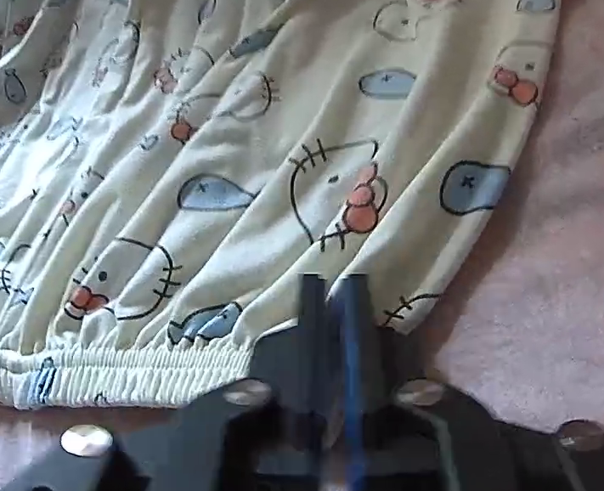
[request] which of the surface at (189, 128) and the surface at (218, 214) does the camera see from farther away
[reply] the surface at (189, 128)
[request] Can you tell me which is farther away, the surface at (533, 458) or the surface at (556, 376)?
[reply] the surface at (556, 376)
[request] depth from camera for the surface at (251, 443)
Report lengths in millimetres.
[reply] around 82mm
